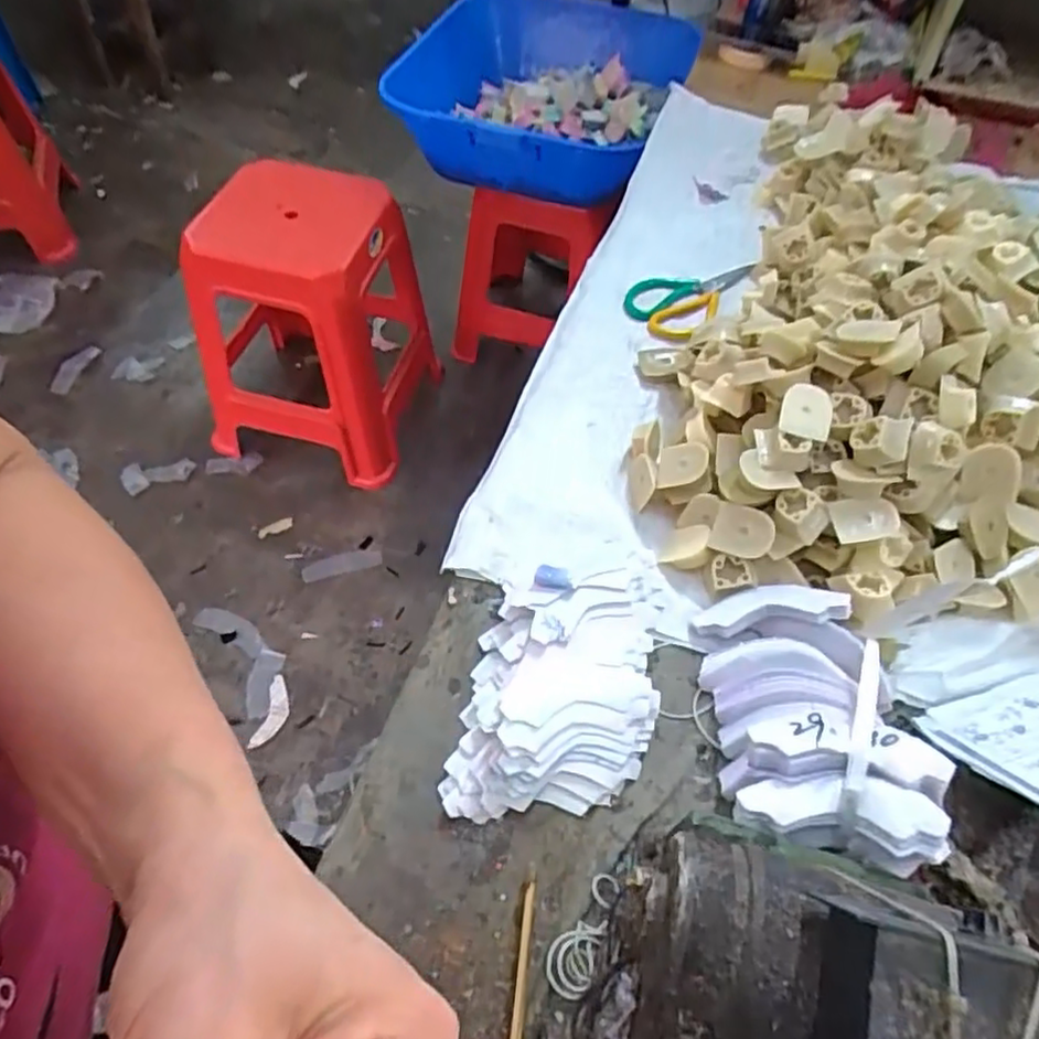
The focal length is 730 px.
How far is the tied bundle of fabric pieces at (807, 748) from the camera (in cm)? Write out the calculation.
Edges: (729, 595), (906, 877)
Physical size ≈ 24.0 cm
Size in the image = √((906 - 729)² + (877 - 595)²) = 333 px
Depth = focal length × physical size / size in the image = 730 × 24.0 / 333 = 52.6 cm
